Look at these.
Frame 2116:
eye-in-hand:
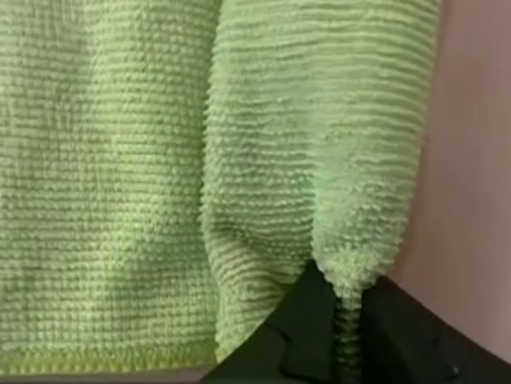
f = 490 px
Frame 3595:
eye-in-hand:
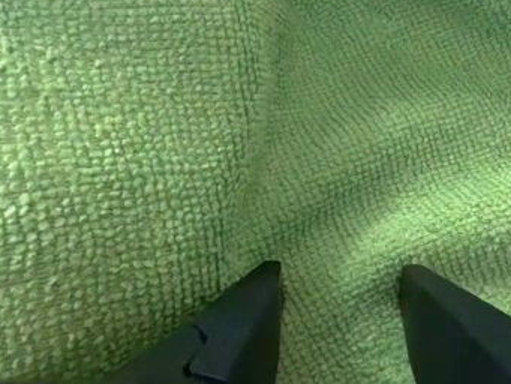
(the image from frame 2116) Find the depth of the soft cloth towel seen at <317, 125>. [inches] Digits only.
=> 4
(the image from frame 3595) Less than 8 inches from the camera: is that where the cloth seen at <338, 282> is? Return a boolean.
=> True
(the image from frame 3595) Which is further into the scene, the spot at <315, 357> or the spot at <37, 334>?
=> spot at <315, 357>
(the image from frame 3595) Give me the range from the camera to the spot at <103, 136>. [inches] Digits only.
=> 4
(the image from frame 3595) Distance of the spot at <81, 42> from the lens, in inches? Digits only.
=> 4
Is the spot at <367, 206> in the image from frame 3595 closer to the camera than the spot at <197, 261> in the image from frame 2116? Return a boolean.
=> False
